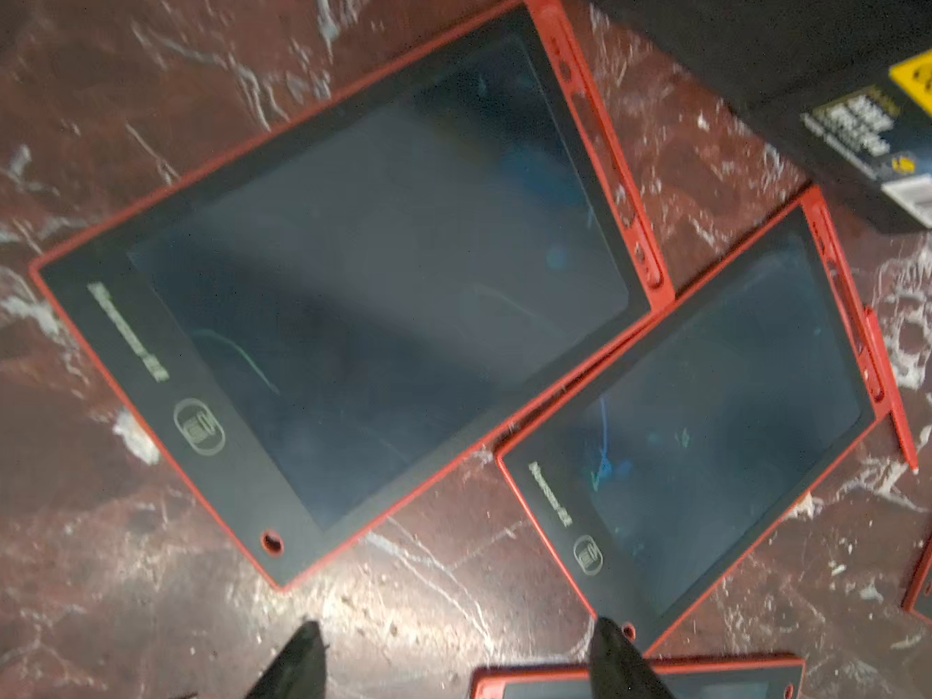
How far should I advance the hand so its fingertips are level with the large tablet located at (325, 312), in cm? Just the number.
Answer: 11.1
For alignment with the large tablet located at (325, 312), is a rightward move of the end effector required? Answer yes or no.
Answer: No
